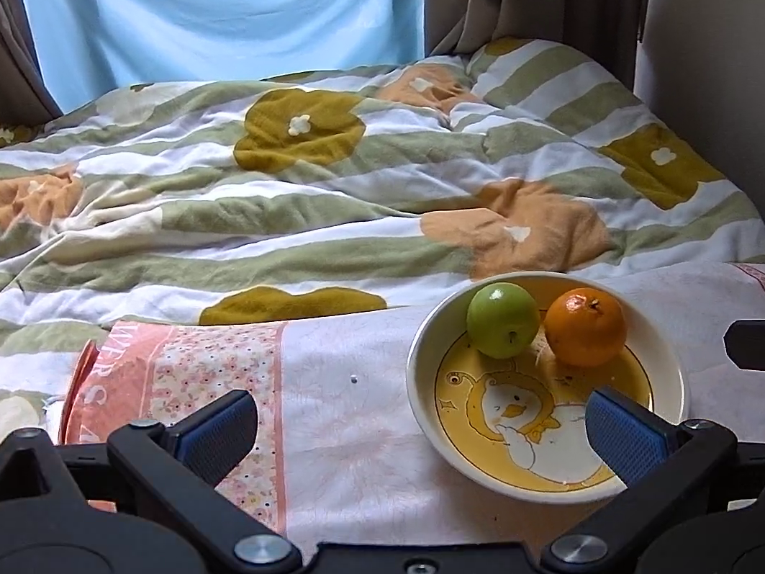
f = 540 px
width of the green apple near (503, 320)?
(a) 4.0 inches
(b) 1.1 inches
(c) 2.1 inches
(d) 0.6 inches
c
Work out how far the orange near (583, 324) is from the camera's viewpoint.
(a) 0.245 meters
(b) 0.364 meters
b
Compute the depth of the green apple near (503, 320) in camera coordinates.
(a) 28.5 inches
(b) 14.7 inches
b
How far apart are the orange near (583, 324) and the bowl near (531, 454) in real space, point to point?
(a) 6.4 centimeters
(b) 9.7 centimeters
b
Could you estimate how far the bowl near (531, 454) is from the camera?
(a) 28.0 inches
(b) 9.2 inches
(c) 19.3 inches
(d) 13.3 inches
d
